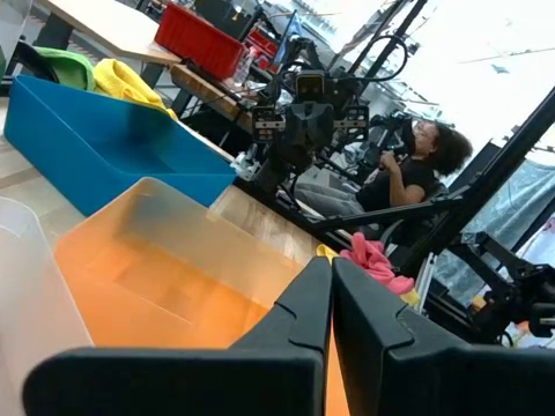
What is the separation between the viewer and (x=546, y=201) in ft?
9.092

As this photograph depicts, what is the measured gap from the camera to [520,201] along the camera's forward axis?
9.817 ft

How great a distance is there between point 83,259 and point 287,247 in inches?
14.41

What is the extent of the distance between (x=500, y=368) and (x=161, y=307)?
1.165ft

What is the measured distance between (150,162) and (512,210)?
326.3 cm

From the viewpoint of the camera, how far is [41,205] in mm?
384

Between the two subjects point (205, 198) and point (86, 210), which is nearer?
point (86, 210)

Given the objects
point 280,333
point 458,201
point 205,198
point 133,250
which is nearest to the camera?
point 280,333

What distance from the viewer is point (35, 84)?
0.450 meters

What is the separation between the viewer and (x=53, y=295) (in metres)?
0.240

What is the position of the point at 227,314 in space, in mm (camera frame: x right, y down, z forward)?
(-53, 115, 404)

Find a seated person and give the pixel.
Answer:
(419, 162)

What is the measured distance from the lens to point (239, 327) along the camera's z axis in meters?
0.396

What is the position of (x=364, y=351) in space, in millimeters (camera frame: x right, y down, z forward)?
(17, 28, 71)

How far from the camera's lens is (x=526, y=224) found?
2.859m

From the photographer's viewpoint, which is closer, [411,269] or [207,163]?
[207,163]

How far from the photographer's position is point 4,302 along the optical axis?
0.900 ft

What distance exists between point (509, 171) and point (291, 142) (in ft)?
1.523
